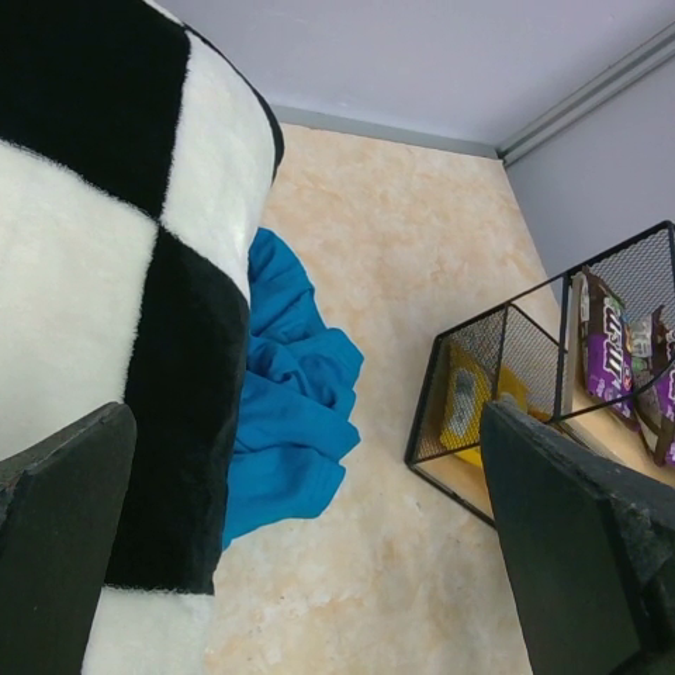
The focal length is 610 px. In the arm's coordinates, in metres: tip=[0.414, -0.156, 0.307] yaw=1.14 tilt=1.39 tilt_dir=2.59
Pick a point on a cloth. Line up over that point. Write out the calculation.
Cloth: pixel (297, 435)
Going straight down, the gripper lands at: (141, 502)
Gap right in the picture ≈ 0.152 m
Gap up in the picture ≈ 0.092 m
Picture right, in the arm's axes = (cos(yaw), sin(yaw)) = (cos(1.14), sin(1.14)) = (0.418, 0.909)
Picture up, in the arm's axes = (-sin(yaw), cos(yaw)) = (-0.909, 0.418)
Move = gap right × picture right + gap up × picture up = 0.152 × (0.418, 0.909) + 0.092 × (-0.909, 0.418) = (-0.020, 0.177) m
Goal = tip + move = (0.414, -0.156) + (-0.020, 0.177) = (0.394, 0.021) m
Length of the move = √((-0.020)² + 0.177²) = 0.178 m
Already lined up (within 0.02 m)? 0.178 ≥ 0.02, so no
